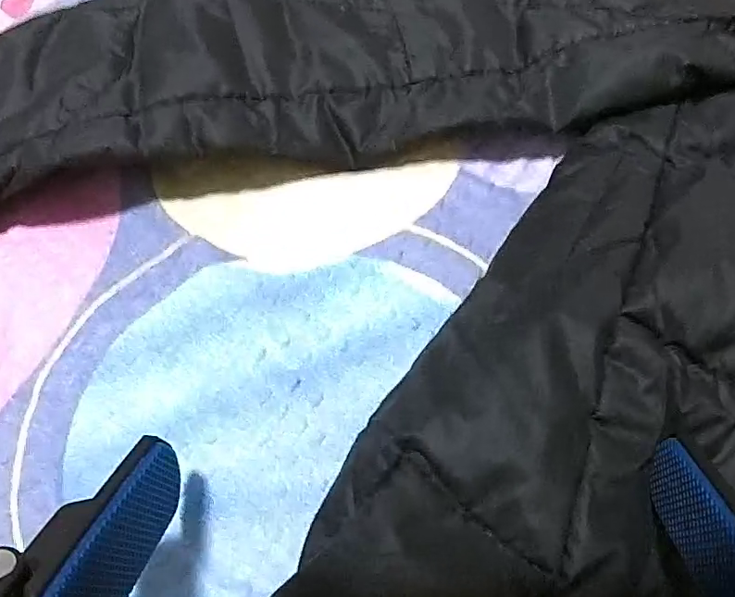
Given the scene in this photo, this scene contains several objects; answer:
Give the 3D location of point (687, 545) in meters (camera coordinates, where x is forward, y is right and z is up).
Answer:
(0.081, 0.055, -0.044)

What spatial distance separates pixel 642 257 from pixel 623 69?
8.0cm

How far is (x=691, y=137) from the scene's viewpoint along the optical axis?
14.4 cm

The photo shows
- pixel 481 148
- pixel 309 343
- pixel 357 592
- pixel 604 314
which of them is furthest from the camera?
pixel 481 148

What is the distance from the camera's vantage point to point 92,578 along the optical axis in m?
0.073

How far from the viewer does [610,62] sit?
0.519 feet

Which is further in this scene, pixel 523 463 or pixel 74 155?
pixel 74 155

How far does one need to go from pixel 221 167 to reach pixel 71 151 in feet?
0.159

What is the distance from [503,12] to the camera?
0.183 m

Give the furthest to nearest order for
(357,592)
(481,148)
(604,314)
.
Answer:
(481,148) → (604,314) → (357,592)

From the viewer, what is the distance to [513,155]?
0.559 feet

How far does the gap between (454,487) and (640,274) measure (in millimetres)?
59

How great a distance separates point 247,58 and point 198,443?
12.3 centimetres

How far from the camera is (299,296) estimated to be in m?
0.147

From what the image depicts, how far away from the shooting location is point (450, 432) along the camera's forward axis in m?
0.094

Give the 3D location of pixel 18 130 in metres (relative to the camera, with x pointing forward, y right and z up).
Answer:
(0.158, -0.117, 0.054)

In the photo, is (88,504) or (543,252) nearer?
(88,504)

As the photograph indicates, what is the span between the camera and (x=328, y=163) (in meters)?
0.170

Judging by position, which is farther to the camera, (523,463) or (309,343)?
(309,343)

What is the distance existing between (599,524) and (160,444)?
8.2cm

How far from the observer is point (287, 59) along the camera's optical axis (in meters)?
0.177

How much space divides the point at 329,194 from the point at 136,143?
0.060m

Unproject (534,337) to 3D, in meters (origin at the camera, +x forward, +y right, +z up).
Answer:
(0.102, 0.031, -0.007)
